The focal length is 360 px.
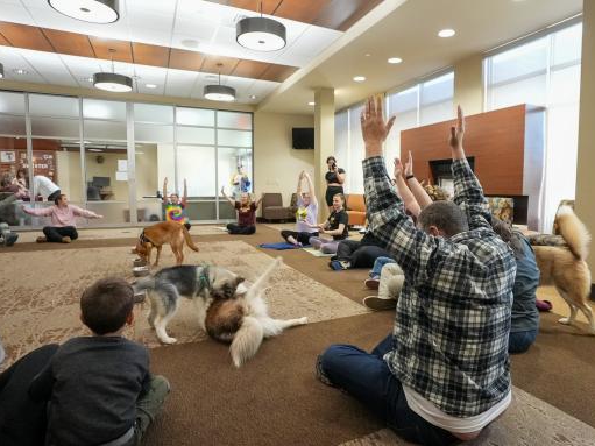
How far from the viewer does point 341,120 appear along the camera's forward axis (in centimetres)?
1104

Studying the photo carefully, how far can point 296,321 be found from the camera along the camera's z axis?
2617 mm

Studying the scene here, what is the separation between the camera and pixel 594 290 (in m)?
3.14

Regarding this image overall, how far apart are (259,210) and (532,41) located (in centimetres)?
856

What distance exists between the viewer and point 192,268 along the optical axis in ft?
8.16

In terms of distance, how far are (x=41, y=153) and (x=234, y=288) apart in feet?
33.1

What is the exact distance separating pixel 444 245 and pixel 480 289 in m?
0.18

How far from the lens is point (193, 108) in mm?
11222

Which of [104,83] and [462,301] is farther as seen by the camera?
[104,83]

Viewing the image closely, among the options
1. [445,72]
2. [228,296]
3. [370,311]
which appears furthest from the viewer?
[445,72]

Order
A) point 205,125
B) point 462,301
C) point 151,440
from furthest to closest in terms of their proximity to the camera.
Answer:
1. point 205,125
2. point 151,440
3. point 462,301

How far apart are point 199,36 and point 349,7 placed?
2746 millimetres

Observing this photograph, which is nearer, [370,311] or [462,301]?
[462,301]

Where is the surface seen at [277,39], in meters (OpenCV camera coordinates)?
(-0.25, -2.56, 5.08)

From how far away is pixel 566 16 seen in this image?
4.63 meters

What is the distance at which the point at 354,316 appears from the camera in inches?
110

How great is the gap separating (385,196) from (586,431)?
1.33 meters

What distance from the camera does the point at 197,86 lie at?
32.0 feet

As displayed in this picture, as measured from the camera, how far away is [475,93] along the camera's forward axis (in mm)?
6174

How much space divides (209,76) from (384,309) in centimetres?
768

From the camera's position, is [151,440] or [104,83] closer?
[151,440]

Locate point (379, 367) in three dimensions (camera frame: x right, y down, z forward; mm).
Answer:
(338, 591, 1452)

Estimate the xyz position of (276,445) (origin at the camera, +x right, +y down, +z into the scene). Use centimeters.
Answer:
(-7, 85, 139)
